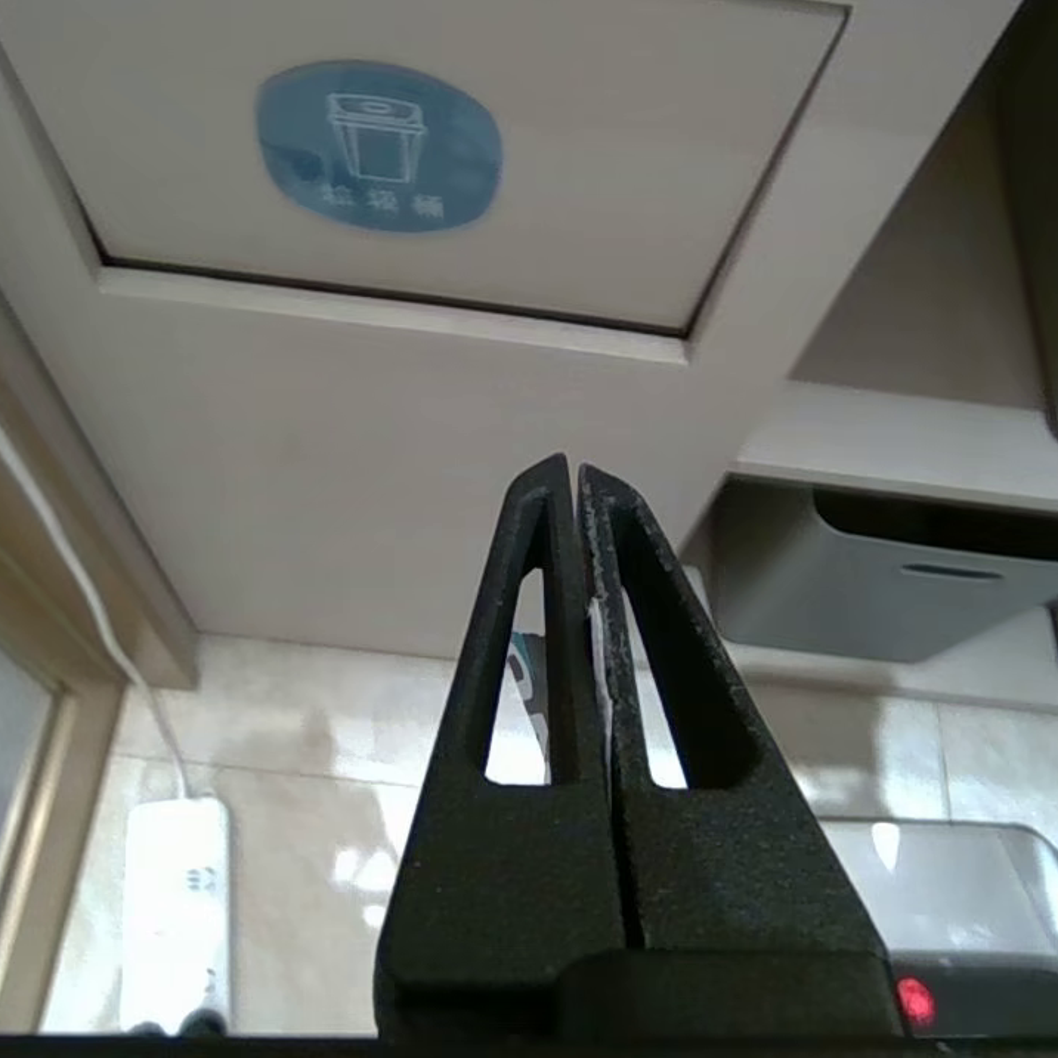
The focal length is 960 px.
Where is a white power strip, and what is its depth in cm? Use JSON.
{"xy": [176, 868], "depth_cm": 83.1}
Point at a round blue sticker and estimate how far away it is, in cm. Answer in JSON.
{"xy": [380, 144], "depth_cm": 38.5}
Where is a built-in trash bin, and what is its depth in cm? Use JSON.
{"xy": [853, 575], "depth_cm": 75.5}
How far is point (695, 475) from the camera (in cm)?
58.3
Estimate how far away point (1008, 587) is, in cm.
75.1
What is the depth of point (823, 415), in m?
0.610
